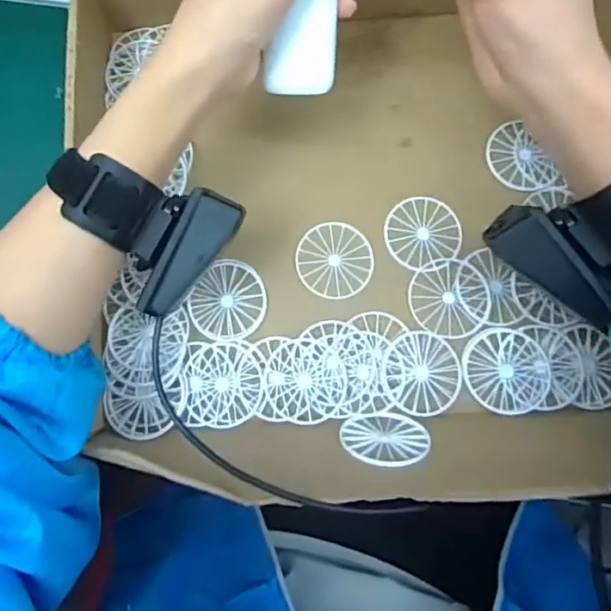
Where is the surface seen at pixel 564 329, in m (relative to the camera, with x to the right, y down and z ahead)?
(0.162, 0.011, 0.392)

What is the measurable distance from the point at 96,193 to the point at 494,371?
267 millimetres

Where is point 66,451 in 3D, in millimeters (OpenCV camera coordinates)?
(-114, 67, 276)

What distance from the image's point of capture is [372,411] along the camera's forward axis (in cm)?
37.9

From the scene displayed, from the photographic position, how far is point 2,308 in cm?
24.9

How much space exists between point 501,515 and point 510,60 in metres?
0.379

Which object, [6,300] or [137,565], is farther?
[137,565]

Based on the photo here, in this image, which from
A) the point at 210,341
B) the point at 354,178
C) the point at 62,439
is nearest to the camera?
the point at 62,439

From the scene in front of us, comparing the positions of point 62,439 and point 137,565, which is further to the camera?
point 137,565

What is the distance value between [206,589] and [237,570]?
30mm

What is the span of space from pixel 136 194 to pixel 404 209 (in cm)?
19.8

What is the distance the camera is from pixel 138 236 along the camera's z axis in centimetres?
27.9

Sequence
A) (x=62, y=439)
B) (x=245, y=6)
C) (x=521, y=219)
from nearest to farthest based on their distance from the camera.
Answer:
(x=245, y=6) < (x=62, y=439) < (x=521, y=219)

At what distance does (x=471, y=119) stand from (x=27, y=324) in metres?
0.317

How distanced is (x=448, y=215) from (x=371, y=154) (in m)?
0.071

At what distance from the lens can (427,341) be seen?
0.384 metres

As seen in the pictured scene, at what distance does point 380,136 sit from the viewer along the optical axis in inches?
16.16

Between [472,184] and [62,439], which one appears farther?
[472,184]

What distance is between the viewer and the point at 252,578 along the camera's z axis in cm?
40.6

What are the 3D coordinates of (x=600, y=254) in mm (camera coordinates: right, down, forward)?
(144, -28, 299)

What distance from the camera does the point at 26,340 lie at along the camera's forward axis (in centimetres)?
25.4

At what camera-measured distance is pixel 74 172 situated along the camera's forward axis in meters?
0.257

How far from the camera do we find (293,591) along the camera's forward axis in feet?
1.441
